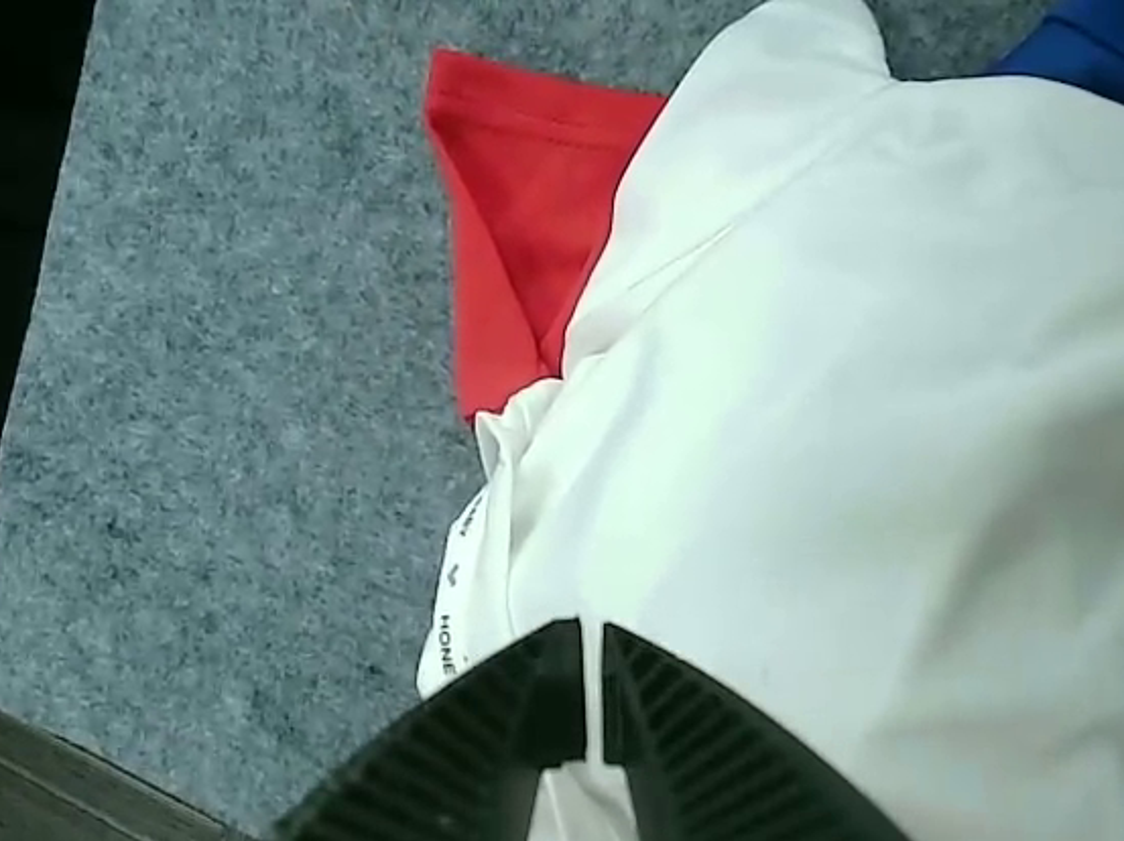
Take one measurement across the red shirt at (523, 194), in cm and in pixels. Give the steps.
Physical size ≈ 9.5 cm
Opposite edges: (476, 410), (549, 75)
Apparent size = √((549 - 476)² + (410 - 75)²) = 343 px
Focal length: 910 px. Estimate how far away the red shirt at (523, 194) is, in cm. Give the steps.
Depth = focal length × physical size / apparent size = 910 × 9.5 / 343 = 25.2 cm
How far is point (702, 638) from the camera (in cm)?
16.8
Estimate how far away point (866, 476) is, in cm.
16.2
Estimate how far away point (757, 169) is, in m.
0.212
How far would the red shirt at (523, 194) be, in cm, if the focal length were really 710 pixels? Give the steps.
Depth = focal length × physical size / apparent size = 710 × 9.5 / 343 = 19.7 cm
